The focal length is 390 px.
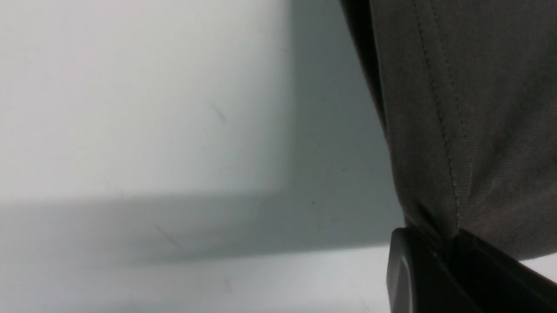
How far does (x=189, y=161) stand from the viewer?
20.3 cm

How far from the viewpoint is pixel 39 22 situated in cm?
18.7

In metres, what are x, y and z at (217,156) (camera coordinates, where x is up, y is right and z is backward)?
(0.000, -0.031, -0.204)

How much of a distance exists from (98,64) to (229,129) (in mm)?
70

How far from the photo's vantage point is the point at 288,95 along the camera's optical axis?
20.2cm

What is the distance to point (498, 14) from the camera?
178mm

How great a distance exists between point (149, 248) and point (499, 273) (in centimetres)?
16.7

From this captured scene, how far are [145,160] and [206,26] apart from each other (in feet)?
0.241

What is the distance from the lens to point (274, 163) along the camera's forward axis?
20.7cm

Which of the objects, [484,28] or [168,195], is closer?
[484,28]

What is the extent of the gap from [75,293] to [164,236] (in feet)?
0.182

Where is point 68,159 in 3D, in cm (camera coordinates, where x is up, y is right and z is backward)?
(-0.2, -10.4, -19.7)

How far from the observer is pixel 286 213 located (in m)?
0.211

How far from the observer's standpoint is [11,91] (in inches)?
7.49

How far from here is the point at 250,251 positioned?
212mm

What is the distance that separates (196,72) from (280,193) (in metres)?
0.076

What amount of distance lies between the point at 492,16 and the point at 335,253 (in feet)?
0.456

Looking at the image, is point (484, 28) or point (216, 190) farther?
point (216, 190)

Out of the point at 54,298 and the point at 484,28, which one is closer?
the point at 484,28

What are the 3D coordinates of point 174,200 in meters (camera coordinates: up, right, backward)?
(-0.023, -0.054, -0.205)

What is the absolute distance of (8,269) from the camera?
0.664ft
